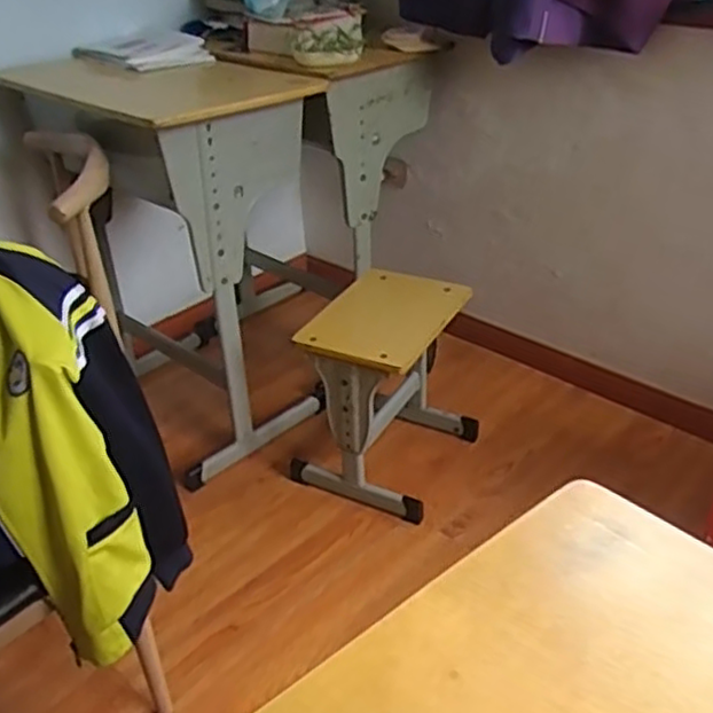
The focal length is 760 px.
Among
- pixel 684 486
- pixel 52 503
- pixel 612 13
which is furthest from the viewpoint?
pixel 684 486

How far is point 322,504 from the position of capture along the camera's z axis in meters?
1.59

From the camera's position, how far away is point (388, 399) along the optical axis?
1.61 metres

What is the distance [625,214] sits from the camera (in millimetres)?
1679

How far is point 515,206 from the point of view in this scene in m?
1.84

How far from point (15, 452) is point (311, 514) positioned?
853 millimetres

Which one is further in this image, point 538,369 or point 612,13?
point 538,369

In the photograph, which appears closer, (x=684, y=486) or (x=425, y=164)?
(x=684, y=486)

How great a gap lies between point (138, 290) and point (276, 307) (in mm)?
407

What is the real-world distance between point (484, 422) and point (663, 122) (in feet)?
2.39

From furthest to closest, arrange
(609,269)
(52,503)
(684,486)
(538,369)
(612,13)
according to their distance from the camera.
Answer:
(538,369), (609,269), (684,486), (612,13), (52,503)

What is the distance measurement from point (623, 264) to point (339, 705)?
1544 mm

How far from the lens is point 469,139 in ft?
5.88

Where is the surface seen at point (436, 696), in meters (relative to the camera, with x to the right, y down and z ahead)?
(0.039, 0.167, 0.370)

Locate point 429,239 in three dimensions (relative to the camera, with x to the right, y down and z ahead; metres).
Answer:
(0.189, -0.304, 1.996)

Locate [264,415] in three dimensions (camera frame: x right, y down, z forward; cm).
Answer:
(-21.5, 13.8, 177.0)

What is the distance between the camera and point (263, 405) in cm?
178.7

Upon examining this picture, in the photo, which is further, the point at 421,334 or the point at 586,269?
the point at 586,269

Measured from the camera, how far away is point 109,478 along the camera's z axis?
895 millimetres

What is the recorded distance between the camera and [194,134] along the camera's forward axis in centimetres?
126.9

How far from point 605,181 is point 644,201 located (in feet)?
0.31

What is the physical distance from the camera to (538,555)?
0.44m

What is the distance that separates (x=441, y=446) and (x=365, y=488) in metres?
0.24
